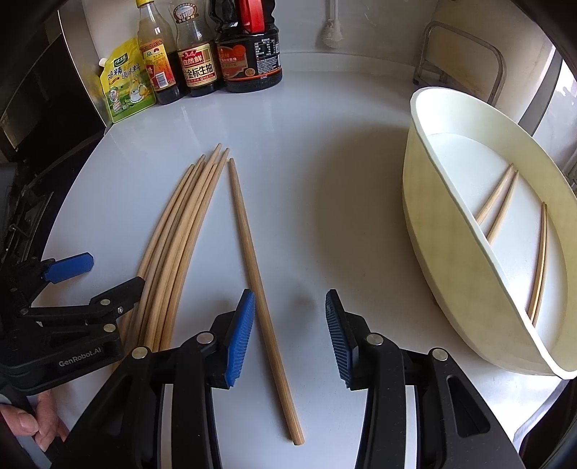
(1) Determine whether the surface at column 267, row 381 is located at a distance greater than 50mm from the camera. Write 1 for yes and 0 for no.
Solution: 1
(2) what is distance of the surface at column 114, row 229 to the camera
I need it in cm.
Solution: Somewhere near 17.6cm.
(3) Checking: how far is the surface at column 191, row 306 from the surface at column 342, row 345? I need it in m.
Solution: Straight line: 0.106m.
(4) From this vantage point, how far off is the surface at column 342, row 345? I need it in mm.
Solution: Looks like 83mm.
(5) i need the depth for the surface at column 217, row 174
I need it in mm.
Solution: 193mm, roughly.
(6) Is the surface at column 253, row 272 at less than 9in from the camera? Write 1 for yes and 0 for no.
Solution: 1
